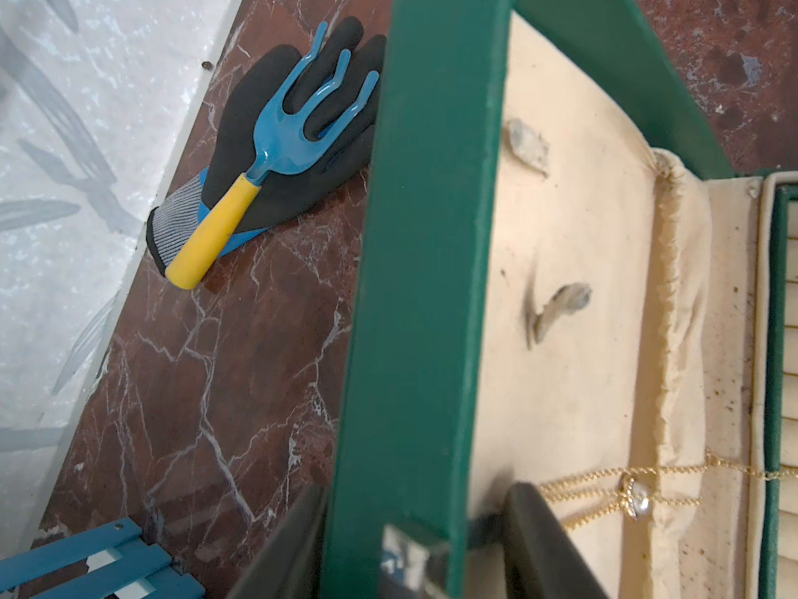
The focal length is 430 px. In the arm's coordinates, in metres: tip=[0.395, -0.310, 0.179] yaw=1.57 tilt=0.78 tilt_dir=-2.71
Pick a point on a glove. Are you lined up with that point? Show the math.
Glove: pixel (288, 195)
Spot straight below the gripper: (416, 507)
Error right in the image ≈ -0.164 m
Error up in the image ≈ 0.146 m
Image right, in the arm's axes = (cos(yaw), sin(yaw)) = (cos(1.57), sin(1.57)) = (0.001, 1.000)
Image up, in the arm's axes = (-sin(yaw), cos(yaw)) = (-1.000, 0.001)
Move = error right × image right + error up × image up = -0.164 × (0.001, 1.000) + 0.146 × (-1.000, 0.001) = (-0.146, -0.164) m
New position = tip + move = (0.395, -0.310) + (-0.146, -0.164) = (0.249, -0.474) m
Distance to move = √((-0.146)² + (-0.164)²) = 0.220 m
Lined up (within 0.02 m)? 0.220 ≥ 0.02, so no
